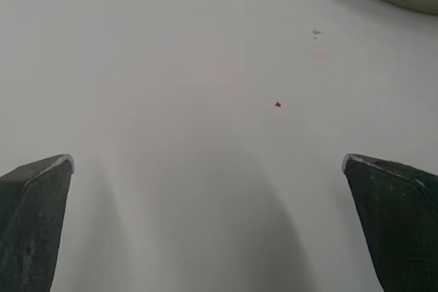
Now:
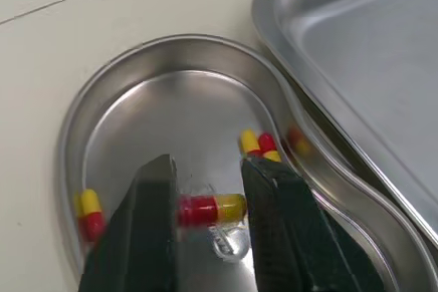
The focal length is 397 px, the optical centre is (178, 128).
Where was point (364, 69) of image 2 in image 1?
out of view
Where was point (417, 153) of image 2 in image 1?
out of view
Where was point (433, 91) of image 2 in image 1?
out of view
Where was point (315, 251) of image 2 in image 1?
on the gripper
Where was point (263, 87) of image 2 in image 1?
out of view
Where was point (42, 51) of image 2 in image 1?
out of view
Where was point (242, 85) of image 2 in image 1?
out of view
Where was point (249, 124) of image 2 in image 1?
out of view
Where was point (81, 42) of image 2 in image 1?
out of view
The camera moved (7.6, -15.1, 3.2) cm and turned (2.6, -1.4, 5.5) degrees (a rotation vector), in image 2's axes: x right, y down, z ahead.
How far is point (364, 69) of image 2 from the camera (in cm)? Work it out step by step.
Same point in image 1: out of view, so can't triangulate
Depth ≈ 20.0 cm
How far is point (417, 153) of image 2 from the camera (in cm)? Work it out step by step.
Same point in image 1: out of view, so can't triangulate
Depth ≈ 17.3 cm
